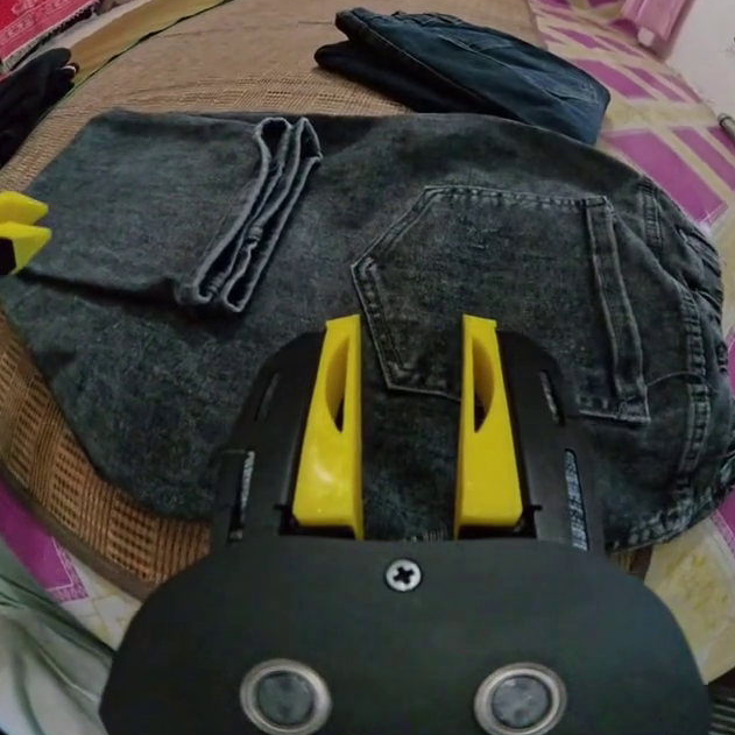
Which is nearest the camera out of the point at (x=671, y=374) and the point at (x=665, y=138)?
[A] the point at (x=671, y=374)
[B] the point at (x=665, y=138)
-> A
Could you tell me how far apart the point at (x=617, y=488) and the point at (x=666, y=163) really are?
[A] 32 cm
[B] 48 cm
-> B
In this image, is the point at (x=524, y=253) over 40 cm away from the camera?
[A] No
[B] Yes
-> A
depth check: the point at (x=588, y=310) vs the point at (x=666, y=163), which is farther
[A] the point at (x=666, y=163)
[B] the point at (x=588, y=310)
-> A
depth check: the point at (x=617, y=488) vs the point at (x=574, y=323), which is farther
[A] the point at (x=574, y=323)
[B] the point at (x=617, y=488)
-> A
